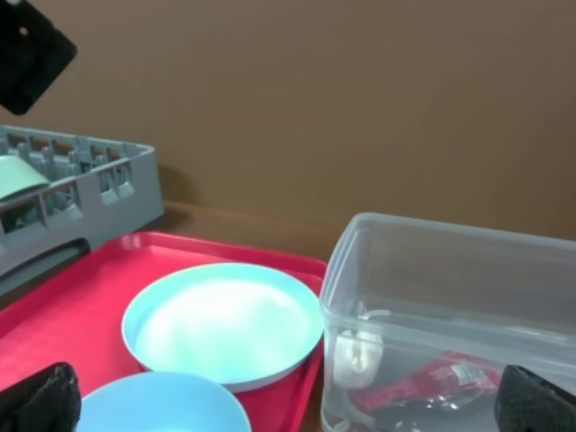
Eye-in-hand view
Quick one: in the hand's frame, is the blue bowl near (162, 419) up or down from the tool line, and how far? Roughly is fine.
down: 17 centimetres

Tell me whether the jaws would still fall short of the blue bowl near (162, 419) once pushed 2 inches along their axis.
yes

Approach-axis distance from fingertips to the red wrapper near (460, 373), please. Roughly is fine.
14 centimetres

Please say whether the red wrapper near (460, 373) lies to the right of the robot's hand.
yes

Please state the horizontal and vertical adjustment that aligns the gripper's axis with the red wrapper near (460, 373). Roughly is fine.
right: 11 centimetres; down: 13 centimetres

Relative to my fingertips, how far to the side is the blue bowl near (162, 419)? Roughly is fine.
left: 9 centimetres

